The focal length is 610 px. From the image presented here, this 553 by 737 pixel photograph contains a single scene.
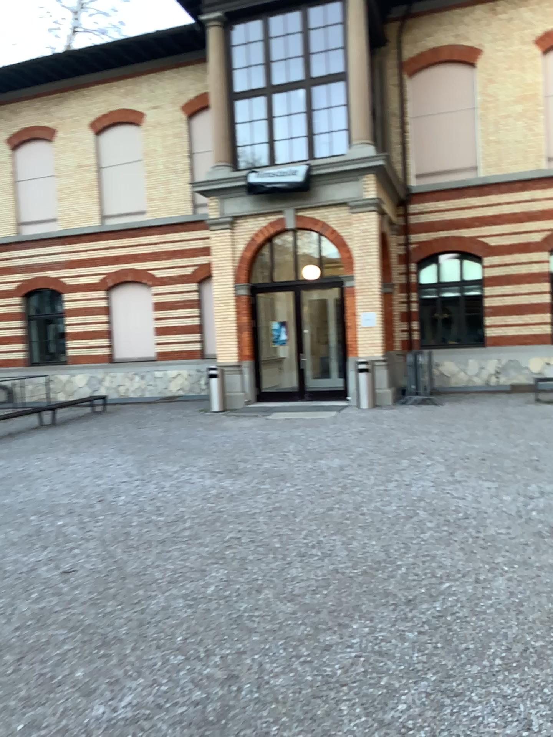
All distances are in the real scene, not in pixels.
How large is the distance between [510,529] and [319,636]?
7.11 feet

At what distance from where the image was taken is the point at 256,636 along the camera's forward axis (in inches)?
132

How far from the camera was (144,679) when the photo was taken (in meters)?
2.99

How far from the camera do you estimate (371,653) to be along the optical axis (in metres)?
3.09

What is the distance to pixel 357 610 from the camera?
11.7 ft

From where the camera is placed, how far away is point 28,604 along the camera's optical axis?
3.92 meters

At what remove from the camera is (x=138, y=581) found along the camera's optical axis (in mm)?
4180

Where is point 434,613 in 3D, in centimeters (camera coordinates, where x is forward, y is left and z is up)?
(347, -91, -144)

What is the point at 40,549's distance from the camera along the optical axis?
4871mm

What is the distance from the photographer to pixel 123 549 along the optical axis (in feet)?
15.6

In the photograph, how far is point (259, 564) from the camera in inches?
172

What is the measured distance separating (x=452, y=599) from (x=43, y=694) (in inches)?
90.4

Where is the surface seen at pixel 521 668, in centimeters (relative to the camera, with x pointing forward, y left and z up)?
(289, -117, -146)

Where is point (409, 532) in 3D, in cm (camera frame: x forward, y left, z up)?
(482, -106, -137)
